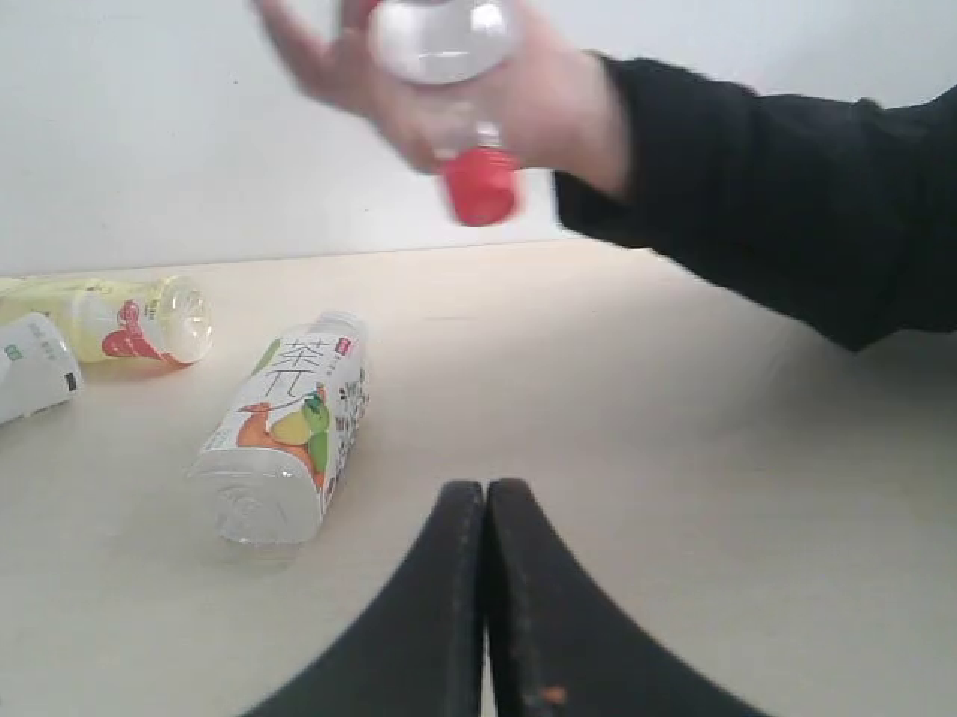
How far to the side of the end effector does the black sleeve seen at <778, 179> lie (centimetres)? Digits only. Use signs: + is right. +13.9
The black sleeve seen at <778, 179>: still ahead of the fingertips after they advance 10 cm in the direction they face? Yes
Where is the black sleeve seen at <778, 179> vertically relative to where my hand is pointing, in the wrist camera image (centimetres)? Digits only. Positive means down. -1.9
